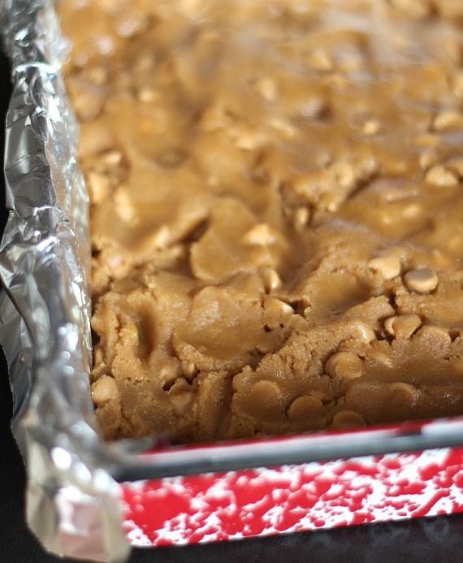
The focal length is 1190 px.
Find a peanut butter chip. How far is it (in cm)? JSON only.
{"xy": [344, 365], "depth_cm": 31.9}
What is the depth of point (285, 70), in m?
0.41
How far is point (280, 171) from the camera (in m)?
0.37
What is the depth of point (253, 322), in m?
0.33
